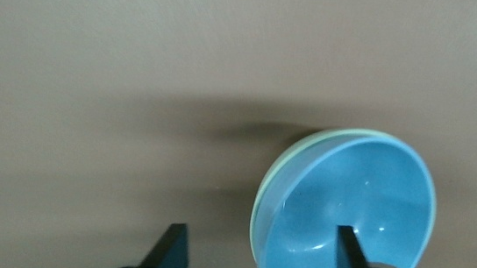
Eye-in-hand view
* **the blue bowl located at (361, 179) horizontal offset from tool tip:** right: 0.072 meters
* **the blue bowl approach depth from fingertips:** 0.105 meters
